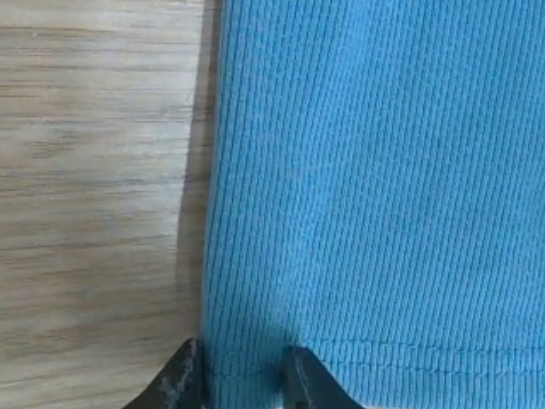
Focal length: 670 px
> Depth check: which is nearer the camera, pixel x=448, y=236 or pixel x=116, y=51?
Pixel x=116, y=51.
> Which of pixel x=11, y=108 and pixel x=479, y=384 is at the greater distance from the camera?
Pixel x=479, y=384.
> Depth order question: does pixel x=467, y=396 come after pixel x=31, y=130 going away from the camera?
Yes.
> Depth estimate for pixel x=89, y=99, please. (Unit: inches)
5.0 inches.
